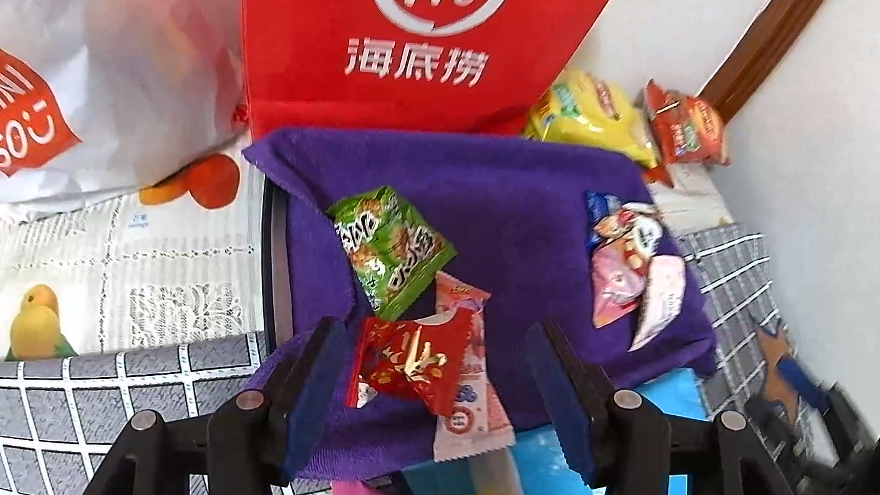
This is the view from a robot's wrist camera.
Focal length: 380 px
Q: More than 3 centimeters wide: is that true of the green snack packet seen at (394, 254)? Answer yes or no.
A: Yes.
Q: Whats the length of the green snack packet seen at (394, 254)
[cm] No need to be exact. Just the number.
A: 7
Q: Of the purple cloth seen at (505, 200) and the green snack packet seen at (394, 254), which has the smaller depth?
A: green snack packet
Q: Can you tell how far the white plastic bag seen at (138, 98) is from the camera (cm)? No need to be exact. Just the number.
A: 16
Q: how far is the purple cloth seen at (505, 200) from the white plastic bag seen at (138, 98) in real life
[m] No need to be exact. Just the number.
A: 0.27
